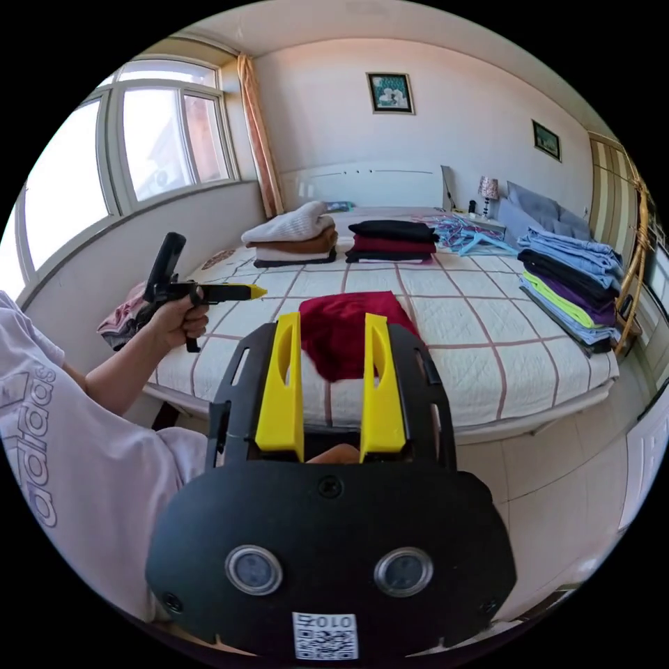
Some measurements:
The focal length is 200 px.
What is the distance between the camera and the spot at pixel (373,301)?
50.4 centimetres from the camera.
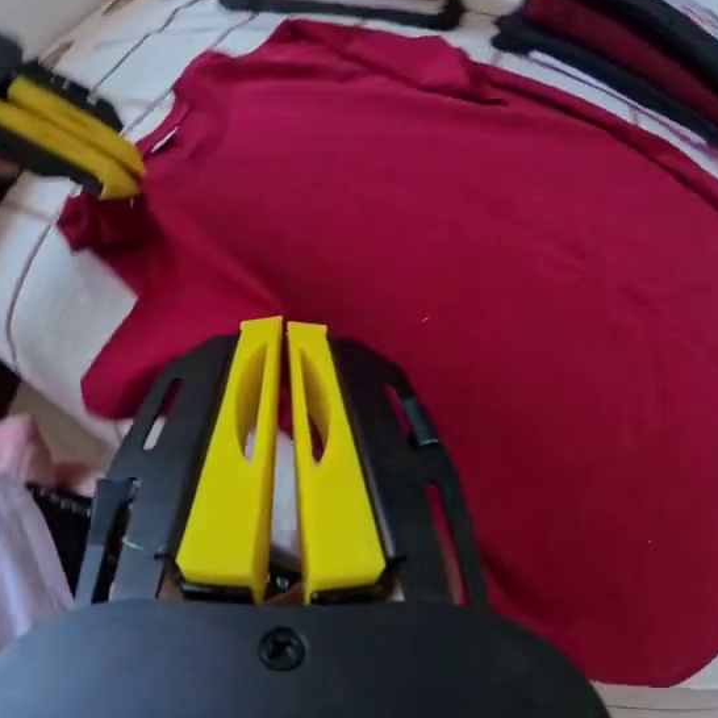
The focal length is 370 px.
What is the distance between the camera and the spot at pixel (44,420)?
84.2 centimetres from the camera.
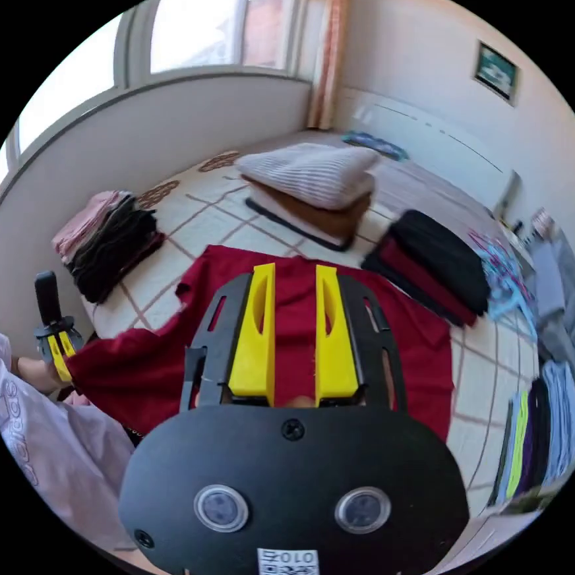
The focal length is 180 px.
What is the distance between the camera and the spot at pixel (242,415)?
4.7 centimetres from the camera.
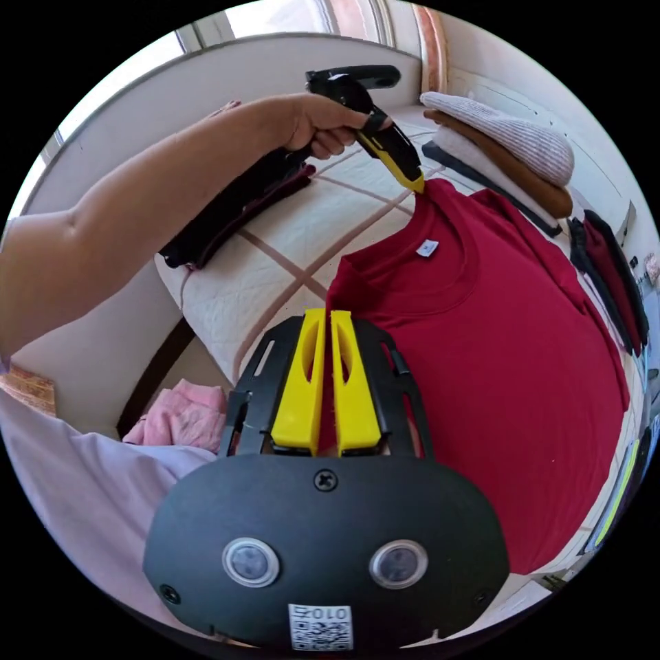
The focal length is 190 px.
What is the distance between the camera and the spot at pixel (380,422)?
6.5 centimetres from the camera.
